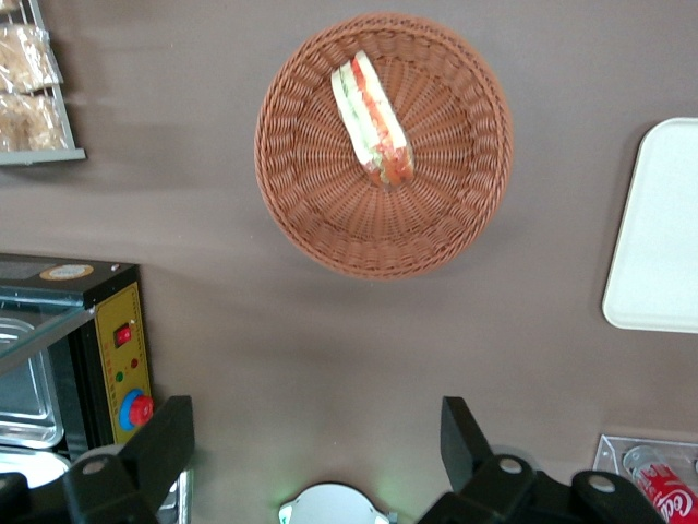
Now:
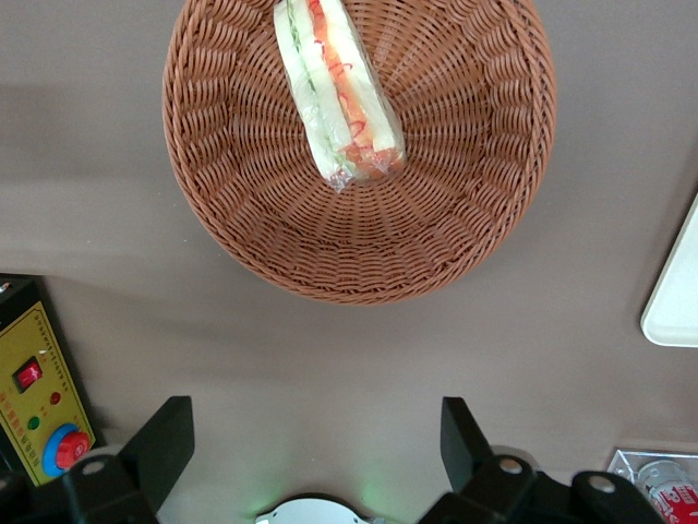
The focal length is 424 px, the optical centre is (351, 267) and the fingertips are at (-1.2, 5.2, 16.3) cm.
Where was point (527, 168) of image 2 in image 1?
[496, 175]
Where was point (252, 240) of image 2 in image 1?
[304, 230]
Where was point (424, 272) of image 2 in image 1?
[428, 254]
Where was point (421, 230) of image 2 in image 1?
[426, 228]
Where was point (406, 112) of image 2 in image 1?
[414, 141]
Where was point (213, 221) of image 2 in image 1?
[279, 211]
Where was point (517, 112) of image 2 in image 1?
[488, 140]
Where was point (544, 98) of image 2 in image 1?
[504, 128]
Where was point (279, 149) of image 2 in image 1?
[327, 166]
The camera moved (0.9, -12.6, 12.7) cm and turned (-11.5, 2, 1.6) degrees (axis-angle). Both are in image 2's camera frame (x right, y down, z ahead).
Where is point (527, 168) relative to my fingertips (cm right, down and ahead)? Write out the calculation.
Same point in image 1: (496, 175)
Lens distortion: small
Corrected for the turn = (496, 175) rotated by (11.5, -2, -1.6) degrees = (485, 78)
Parallax in y = 78 − 168 = -90 px
Pixels from centre = 78 − 267 = -189 px
Depth = (focal length × move down − pixels from centre × move ahead) / parallax = (424 × (-12.6) − (-189) × 12.7) / (-90) = (-5342.4 − (-2400.3)) / (-90) = -2942.1 / (-90) = 32.7 cm
Right of the camera = (x − centre x) × depth / focal length = (527 − 351) × 32.7 / 424 = 13.6 cm
Down from the camera = (y − centre y) × depth / focal length = (168 − 267) × 32.7 / 424 = -7.6 cm
Offset = (right, down, depth) − fingertips = (13.6, -7.6, 32.7) − (-1.2, 5.2, 16.3) = (14.8, -12.8, 16.4) cm
Between the fingers? no
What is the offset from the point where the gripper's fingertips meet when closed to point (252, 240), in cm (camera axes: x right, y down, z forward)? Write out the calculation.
Same point in image 1: (304, 230)
Lens distortion: small
Corrected for the turn = (304, 230) rotated by (11.5, -2, -1.6) degrees = (285, 143)
Parallax in y = 143 − 240 = -97 px
Pixels from centre = 143 − 267 = -124 px
Depth = (focal length × move down − pixels from centre × move ahead) / parallax = (424 × (-12.6) − (-124) × 12.7) / (-97) = (-5342.4 − (-1574.8)) / (-97) = -3767.6 / (-97) = 38.8 cm
Right of the camera = (x − centre x) × depth / focal length = (252 − 351) × 38.8 / 424 = -9.1 cm
Down from the camera = (y − centre y) × depth / focal length = (240 − 267) × 38.8 / 424 = -2.5 cm
Offset = (right, down, depth) − fingertips = (-9.1, -2.5, 38.8) − (-1.2, 5.2, 16.3) = (-7.9, -7.7, 22.5) cm
Between the fingers? no
